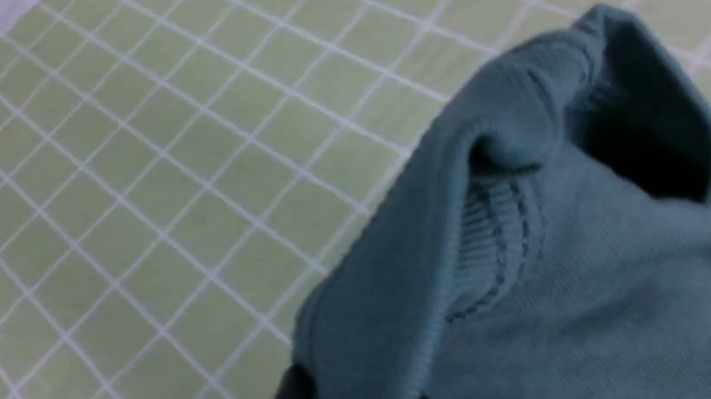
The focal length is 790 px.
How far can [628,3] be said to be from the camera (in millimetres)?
450

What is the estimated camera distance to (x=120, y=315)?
468 mm

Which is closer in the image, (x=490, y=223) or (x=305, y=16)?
(x=490, y=223)

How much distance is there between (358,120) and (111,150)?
189 millimetres

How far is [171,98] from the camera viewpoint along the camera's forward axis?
561 millimetres

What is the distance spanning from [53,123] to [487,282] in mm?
493

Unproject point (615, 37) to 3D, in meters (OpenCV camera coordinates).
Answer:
(0.062, -0.039, 0.194)

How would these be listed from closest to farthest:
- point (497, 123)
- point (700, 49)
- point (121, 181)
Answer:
point (497, 123)
point (700, 49)
point (121, 181)

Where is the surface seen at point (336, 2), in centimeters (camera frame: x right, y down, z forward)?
(-1.3, -13.6, 54.8)

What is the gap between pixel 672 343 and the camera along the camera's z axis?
0.773 feet

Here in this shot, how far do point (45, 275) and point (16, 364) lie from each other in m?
0.06

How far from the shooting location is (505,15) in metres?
0.48

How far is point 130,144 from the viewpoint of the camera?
21.70 inches

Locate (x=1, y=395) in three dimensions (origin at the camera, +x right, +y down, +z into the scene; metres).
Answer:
(-0.214, 0.119, 0.467)

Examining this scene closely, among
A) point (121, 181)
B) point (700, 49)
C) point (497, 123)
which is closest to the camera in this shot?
point (497, 123)

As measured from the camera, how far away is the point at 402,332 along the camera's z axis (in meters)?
0.10

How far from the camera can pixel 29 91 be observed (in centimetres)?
63.1

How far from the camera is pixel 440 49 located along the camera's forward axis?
1.600ft

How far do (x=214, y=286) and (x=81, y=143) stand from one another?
19.1cm

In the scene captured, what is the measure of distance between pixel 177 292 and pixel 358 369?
378 mm

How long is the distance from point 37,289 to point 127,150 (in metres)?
0.11

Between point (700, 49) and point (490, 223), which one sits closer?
point (490, 223)
